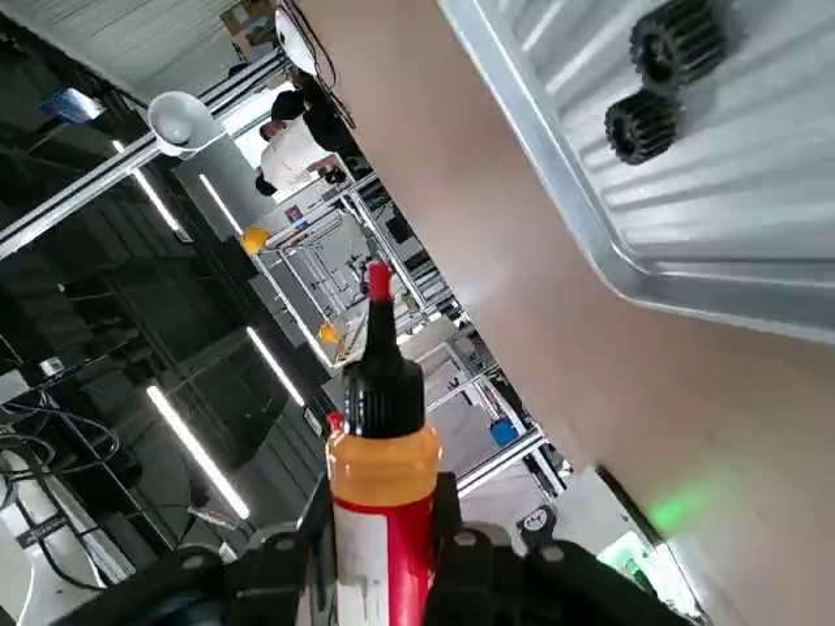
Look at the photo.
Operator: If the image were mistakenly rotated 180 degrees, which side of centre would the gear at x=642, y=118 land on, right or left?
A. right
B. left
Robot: B
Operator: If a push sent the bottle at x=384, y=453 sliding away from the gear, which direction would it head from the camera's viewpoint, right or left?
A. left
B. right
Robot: A
